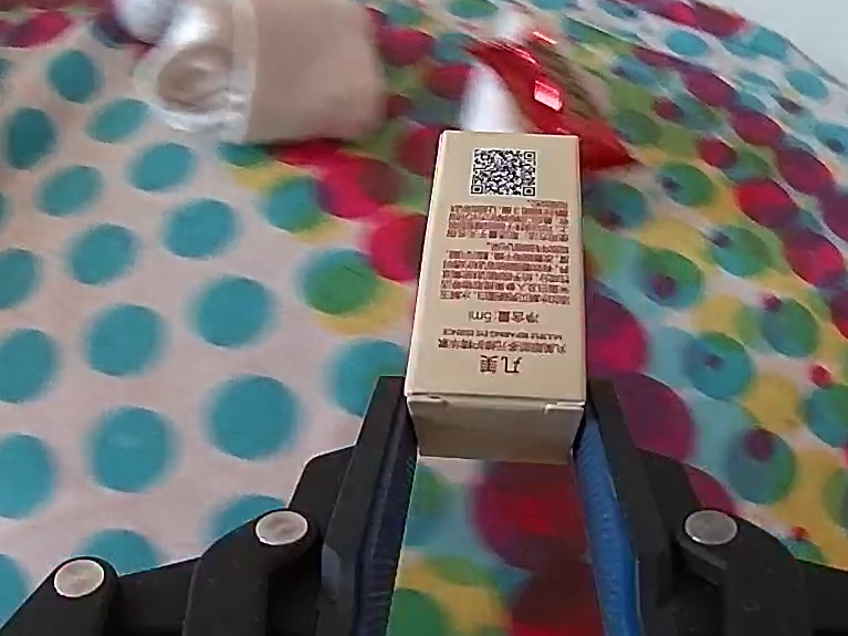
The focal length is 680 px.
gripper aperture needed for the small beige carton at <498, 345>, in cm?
2.8 cm
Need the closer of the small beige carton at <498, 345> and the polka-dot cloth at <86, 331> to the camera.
the small beige carton
